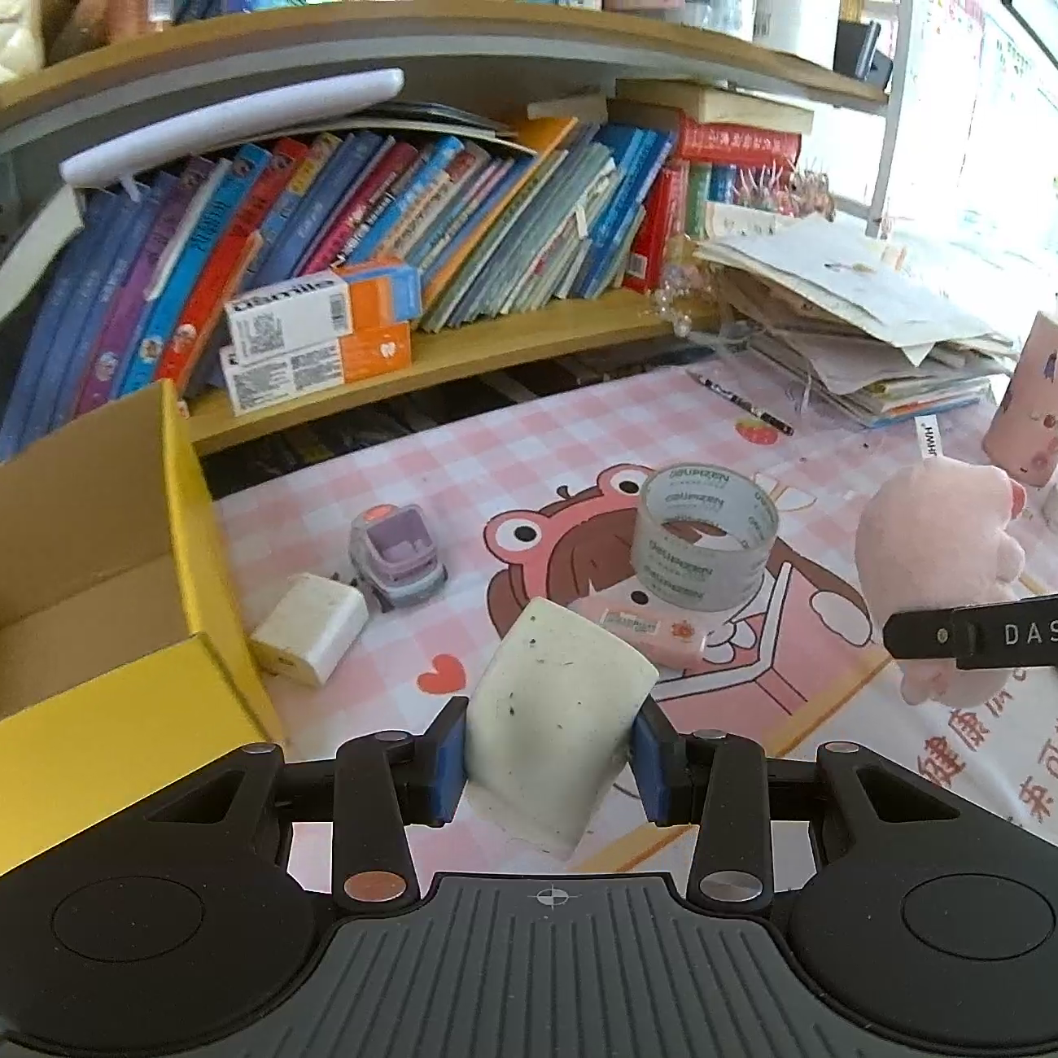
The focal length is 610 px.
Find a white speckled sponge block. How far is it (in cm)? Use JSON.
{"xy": [558, 717], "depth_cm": 13.3}
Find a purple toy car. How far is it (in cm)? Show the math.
Location: (395, 557)
Endpoints: (375, 506), (411, 606)
Size in the image = √((411 − 375)² + (606 − 506)²) = 106 px
Actual size ≈ 5.8 cm
Depth = focal length × actual size ÷ size in the image = 610 × 5.8 ÷ 106 = 33.4 cm
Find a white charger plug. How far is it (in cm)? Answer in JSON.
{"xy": [310, 627], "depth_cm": 28.3}
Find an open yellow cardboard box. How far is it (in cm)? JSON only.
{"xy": [66, 619], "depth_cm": 30.4}
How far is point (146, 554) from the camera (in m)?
0.341
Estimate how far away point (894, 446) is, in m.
0.491
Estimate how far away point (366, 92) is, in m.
0.272
